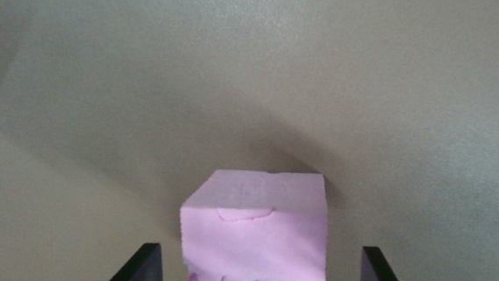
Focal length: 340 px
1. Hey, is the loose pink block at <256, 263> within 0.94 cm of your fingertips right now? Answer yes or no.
No
